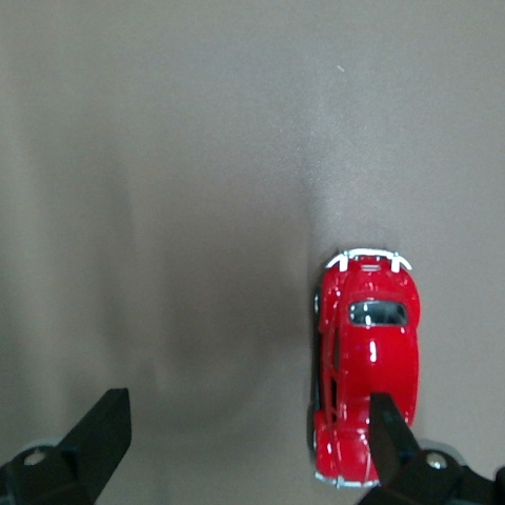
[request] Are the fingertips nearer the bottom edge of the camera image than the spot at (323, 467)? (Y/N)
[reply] N
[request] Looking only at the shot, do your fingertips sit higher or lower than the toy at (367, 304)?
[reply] lower
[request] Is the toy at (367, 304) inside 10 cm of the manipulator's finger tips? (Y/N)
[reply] Y
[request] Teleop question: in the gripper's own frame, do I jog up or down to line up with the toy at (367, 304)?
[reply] up
